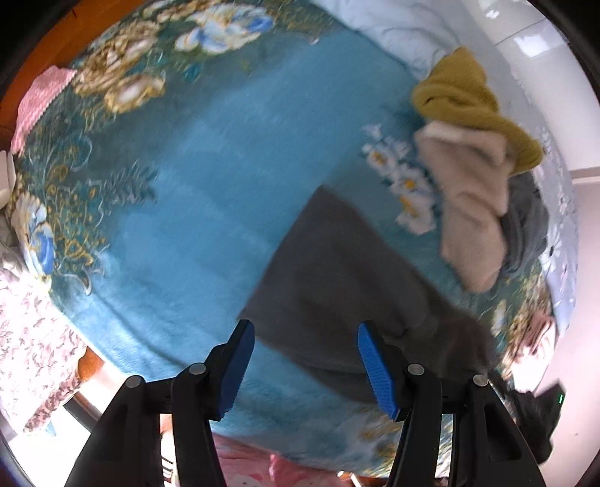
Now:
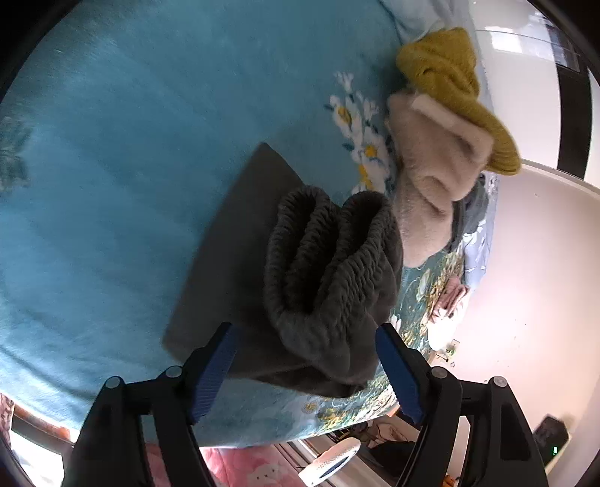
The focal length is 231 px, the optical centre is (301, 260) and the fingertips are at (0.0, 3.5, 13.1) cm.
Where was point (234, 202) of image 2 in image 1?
[301, 225]
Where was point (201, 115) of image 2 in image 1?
[270, 168]
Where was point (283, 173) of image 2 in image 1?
[337, 206]
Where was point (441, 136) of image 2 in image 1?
[461, 152]
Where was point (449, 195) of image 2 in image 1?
[485, 206]
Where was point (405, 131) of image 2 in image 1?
[431, 158]
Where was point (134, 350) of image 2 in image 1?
[211, 322]
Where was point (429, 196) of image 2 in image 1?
[467, 211]
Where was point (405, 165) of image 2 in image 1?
[440, 188]
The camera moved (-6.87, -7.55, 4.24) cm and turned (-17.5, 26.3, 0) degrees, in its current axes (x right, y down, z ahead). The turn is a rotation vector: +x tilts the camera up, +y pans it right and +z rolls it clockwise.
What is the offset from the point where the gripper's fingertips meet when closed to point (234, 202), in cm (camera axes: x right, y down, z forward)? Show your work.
Same point in image 1: (301, 225)
Lens distortion: small
With the camera's turn undone = (301, 225) rotated by (17.5, -26.3, 0) degrees = (179, 136)
Disparity in y = 136 - 202 = -66 px
Pixels from centre = 136 - 260 = -124 px
Depth = (focal length × move down - pixels from centre × move ahead) / disparity = (231 × (-7.55) - (-124) × 4.24) / (-66) = (-1744.05 - (-525.76)) / (-66) = -1218.29 / (-66) = 18.5 cm
Right of the camera ≈ -5.7 cm
Down from the camera ≈ -4.9 cm
From the fingertips = (right, down, depth) - fingertips = (-5.7, -4.9, 18.5) - (0.0, 3.5, 13.1) = (-5.7, -8.4, 5.4) cm
Between the fingers? no
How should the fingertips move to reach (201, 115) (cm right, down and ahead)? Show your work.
Same point in image 1: (270, 168)
Lens distortion: too large to triangulate
Depth ≈ 14.3 cm
Right of the camera ≈ -7.9 cm
Down from the camera ≈ -11.4 cm
From the fingertips = (right, down, depth) - fingertips = (-7.9, -11.4, 14.3) - (0.0, 3.5, 13.1) = (-7.9, -14.9, 1.2) cm
Between the fingers? no
